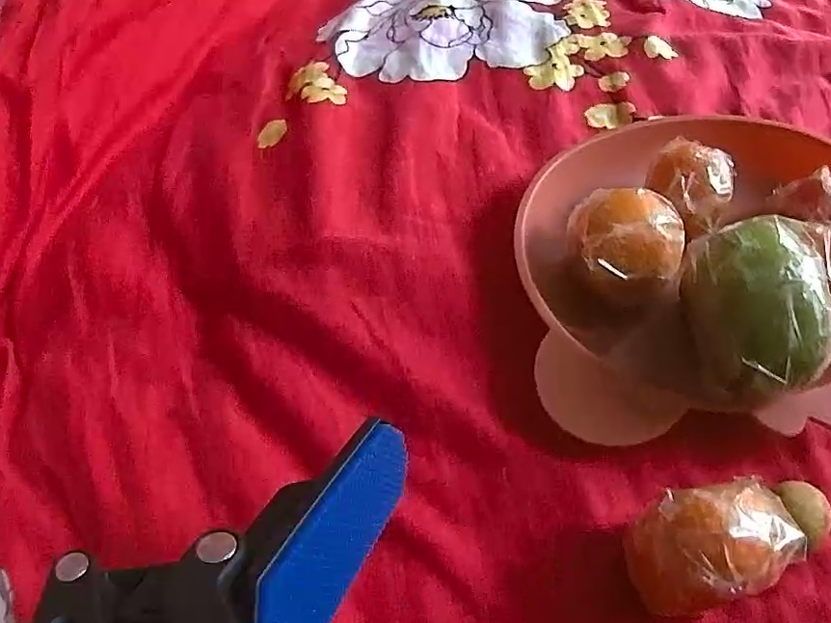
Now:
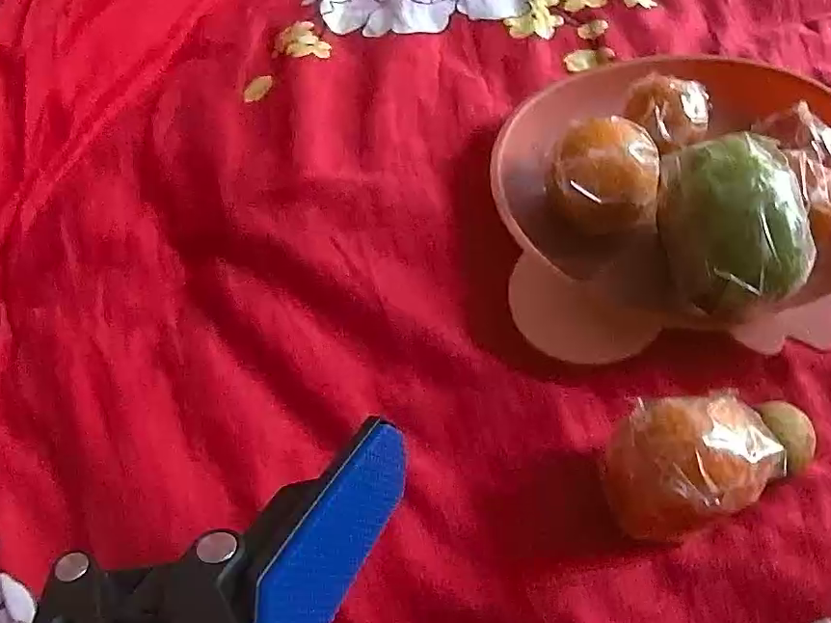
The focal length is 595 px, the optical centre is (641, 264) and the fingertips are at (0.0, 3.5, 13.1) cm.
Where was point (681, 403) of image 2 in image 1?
[709, 494]
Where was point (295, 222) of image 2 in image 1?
[314, 284]
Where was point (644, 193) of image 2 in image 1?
[669, 267]
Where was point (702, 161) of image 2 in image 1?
[731, 247]
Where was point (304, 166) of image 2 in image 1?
[321, 225]
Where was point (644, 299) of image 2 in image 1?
[669, 379]
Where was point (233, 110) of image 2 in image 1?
[247, 157]
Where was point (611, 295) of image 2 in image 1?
[636, 374]
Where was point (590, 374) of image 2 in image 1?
[616, 455]
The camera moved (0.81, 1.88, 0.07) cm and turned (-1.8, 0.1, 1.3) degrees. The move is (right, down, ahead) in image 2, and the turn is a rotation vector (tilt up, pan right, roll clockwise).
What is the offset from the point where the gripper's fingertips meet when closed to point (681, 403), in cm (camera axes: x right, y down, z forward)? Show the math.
Same point in image 1: (709, 494)
Lens distortion: too large to triangulate
Estimated depth ≈ 14.0 cm
Right of the camera = (x - centre x) · depth / focal length = (681 - 641) · 14.0 / 595 = 0.9 cm
Down from the camera = (y - centre y) · depth / focal length = (403 - 264) · 14.0 / 595 = 3.3 cm
Offset = (right, down, depth) - fingertips = (0.9, 3.3, 14.0) - (0.0, 3.5, 13.1) = (0.9, -0.2, 0.9) cm
Would the fingertips close on that exact spot? maybe
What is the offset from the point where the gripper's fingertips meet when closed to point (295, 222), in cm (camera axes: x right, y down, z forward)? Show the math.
Same point in image 1: (314, 284)
Lens distortion: too large to triangulate
Estimated depth ≈ 18.3 cm
Right of the camera ≈ -12.2 cm
Down from the camera ≈ -1.5 cm
Offset = (right, down, depth) - fingertips = (-12.2, -1.5, 18.3) - (0.0, 3.5, 13.1) = (-12.2, -5.0, 5.2) cm
Would the fingertips close on that exact spot? no
